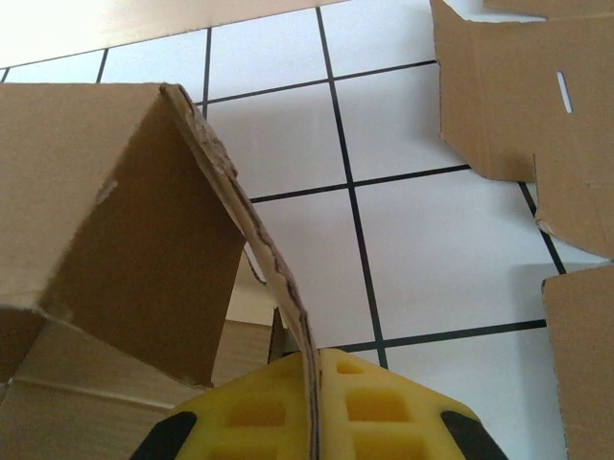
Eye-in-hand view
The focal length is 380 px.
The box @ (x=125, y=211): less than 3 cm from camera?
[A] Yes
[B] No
B

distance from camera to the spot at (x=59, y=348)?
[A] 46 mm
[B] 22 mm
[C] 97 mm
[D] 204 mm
D

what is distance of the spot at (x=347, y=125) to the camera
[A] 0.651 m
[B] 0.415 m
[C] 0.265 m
C

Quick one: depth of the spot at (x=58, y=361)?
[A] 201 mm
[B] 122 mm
A

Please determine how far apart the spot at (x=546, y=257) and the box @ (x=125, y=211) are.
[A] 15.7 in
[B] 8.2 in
B

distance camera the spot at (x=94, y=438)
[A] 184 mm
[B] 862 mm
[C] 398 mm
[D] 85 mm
A

